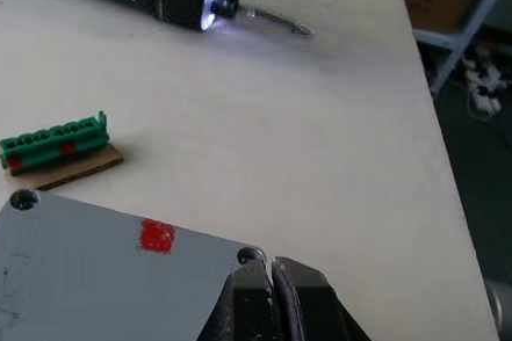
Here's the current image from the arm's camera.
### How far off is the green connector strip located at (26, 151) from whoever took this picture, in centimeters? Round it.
It's about 19 cm away.

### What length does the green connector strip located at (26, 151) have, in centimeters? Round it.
Looks like 5 cm.

